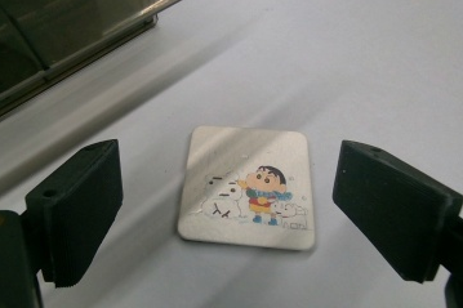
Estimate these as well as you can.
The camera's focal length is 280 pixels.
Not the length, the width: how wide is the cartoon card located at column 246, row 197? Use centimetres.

Roughly 5.9 centimetres.

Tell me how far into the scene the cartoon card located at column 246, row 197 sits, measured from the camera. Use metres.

Roughly 0.129 metres.

